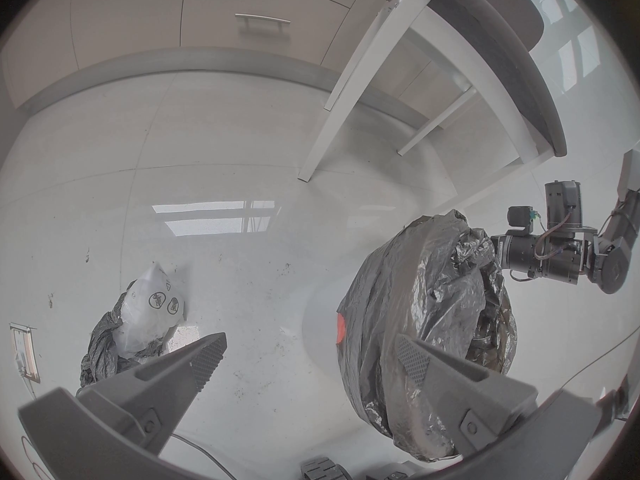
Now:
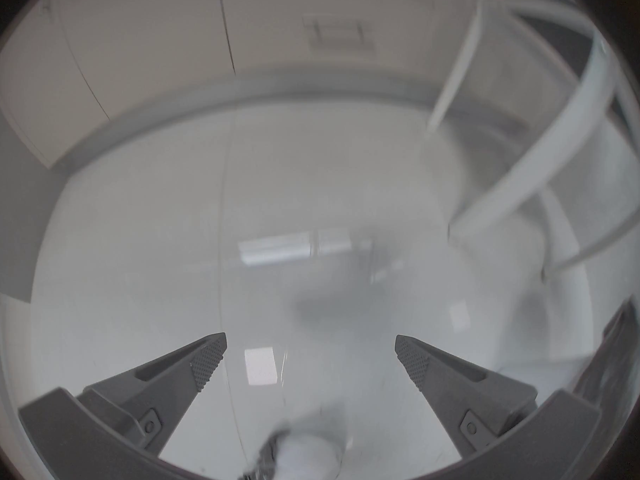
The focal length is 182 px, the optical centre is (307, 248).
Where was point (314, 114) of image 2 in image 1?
[231, 87]
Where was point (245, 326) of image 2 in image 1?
[139, 210]
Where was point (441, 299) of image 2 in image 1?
[280, 212]
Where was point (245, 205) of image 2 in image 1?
[159, 141]
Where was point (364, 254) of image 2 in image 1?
[227, 175]
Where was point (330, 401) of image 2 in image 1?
[183, 264]
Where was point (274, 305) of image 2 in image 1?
[160, 198]
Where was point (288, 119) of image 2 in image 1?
[210, 89]
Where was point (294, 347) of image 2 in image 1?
[166, 224]
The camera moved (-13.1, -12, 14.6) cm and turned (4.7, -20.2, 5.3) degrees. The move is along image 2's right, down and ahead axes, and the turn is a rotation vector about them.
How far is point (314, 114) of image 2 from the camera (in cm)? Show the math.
Match in image 1: (231, 87)
Lens distortion: too large to triangulate
Depth by eye ~ 38.7 cm
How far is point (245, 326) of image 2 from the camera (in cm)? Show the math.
Match in image 1: (139, 210)
Lens distortion: too large to triangulate
Depth by eye ~ 21.5 cm
